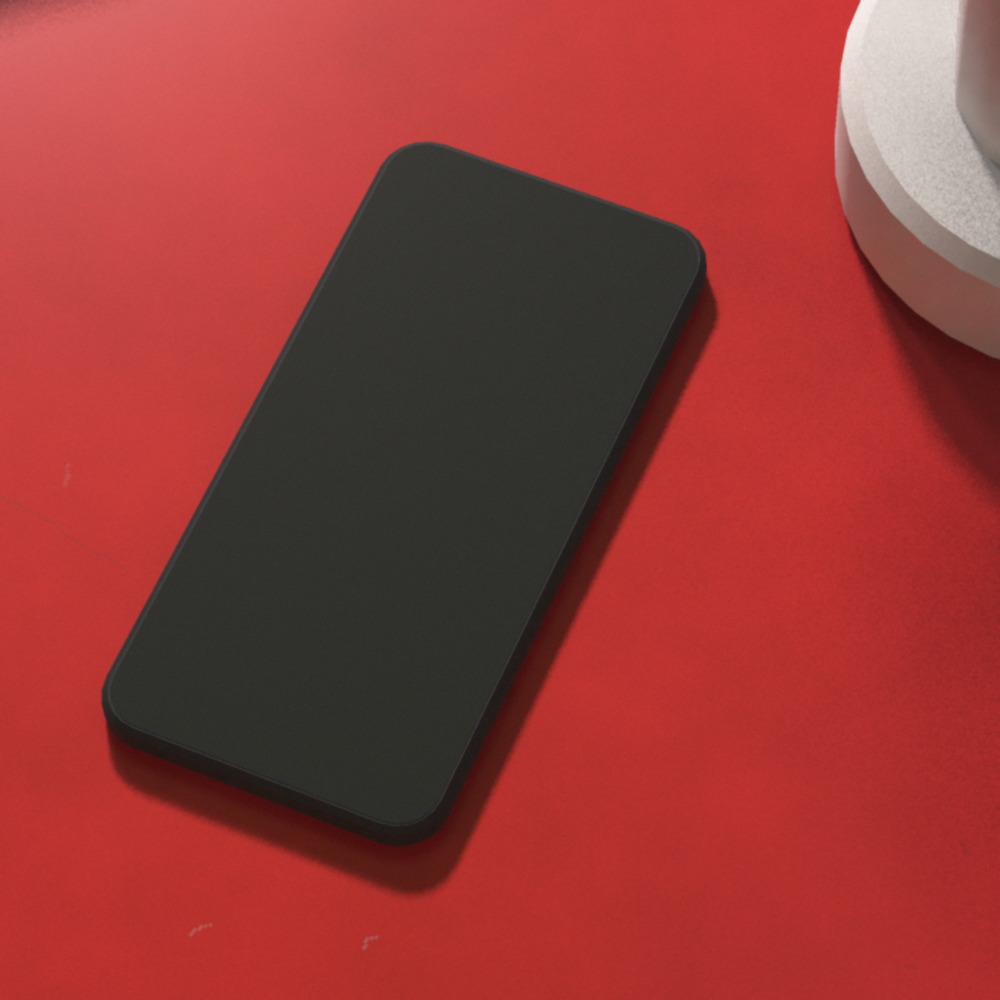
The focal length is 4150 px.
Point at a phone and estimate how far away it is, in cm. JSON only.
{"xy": [406, 493], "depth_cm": 88.5}
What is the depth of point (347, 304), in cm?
90.9
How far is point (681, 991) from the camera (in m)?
0.835
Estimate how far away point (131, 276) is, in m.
0.924
